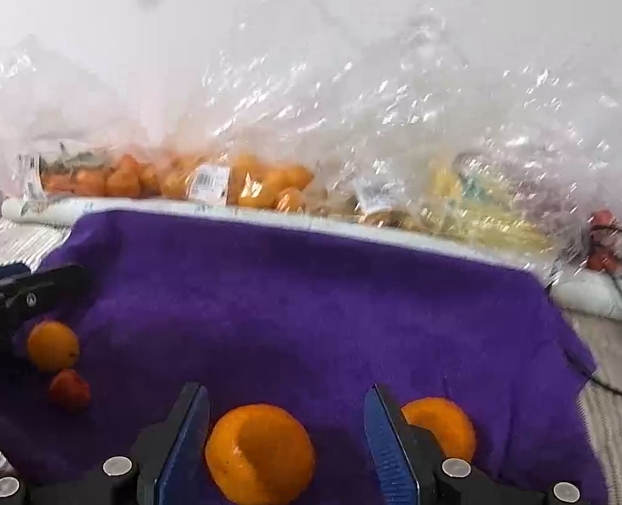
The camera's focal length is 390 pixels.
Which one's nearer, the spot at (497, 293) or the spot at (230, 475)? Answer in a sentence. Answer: Looking at the spot at (497, 293) and the spot at (230, 475), what sits nearer the lens is the spot at (230, 475).
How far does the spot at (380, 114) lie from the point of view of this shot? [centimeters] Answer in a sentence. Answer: The z-distance from the camera to the spot at (380, 114) is 33.0 centimeters.
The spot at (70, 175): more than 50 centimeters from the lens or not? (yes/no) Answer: No
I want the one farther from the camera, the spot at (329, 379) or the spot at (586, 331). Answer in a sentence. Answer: Given the spot at (329, 379) and the spot at (586, 331), the farther one from the lens is the spot at (586, 331).
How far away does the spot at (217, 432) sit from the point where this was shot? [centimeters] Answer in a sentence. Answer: The z-distance from the camera to the spot at (217, 432) is 13.5 centimeters.
